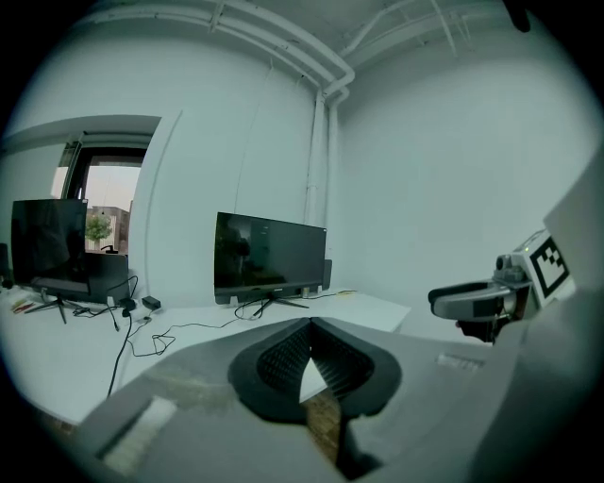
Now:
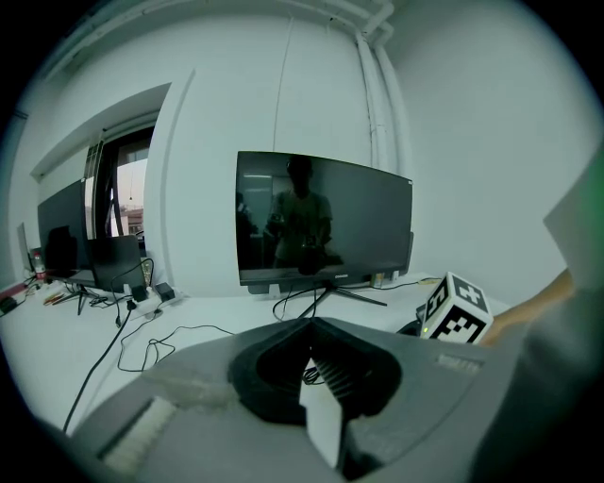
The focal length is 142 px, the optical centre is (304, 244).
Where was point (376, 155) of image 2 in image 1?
[307, 206]
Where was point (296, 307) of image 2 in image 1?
[251, 310]
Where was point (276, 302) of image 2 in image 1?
[235, 309]
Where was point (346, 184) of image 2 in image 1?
[282, 234]
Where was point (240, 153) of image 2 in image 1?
[220, 213]
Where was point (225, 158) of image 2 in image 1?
[201, 202]
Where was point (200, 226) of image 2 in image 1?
[179, 252]
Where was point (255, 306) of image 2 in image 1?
[222, 311]
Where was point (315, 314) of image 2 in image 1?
[263, 314]
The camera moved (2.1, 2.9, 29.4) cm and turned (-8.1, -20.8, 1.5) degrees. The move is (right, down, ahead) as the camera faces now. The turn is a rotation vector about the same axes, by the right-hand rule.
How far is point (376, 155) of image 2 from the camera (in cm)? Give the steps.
Same point in image 1: (307, 206)
Lens distortion: too large to triangulate
Depth ≈ 60.0 cm
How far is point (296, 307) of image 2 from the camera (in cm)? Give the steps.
Same point in image 1: (251, 310)
Lens distortion: too large to triangulate
Depth ≈ 44.6 cm
